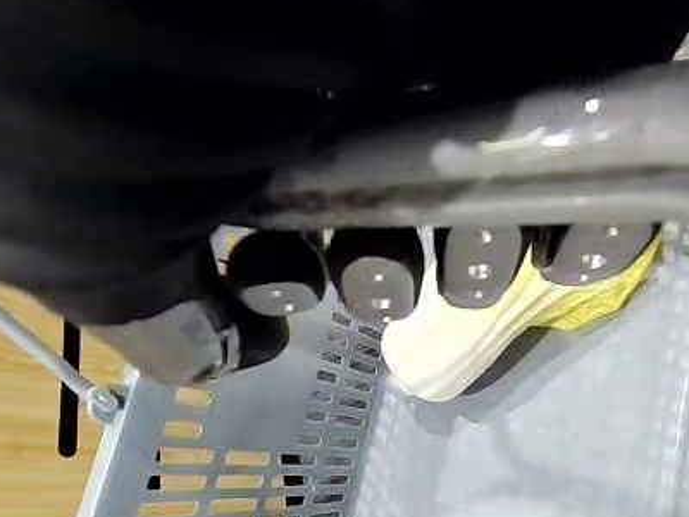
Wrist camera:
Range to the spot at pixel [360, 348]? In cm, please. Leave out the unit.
37.1

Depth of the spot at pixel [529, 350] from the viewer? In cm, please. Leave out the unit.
32.3

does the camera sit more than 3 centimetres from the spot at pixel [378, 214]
Yes

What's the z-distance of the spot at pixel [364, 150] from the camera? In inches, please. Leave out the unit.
2.6

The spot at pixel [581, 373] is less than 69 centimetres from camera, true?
Yes

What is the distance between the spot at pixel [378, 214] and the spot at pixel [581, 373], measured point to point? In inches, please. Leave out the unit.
11.1

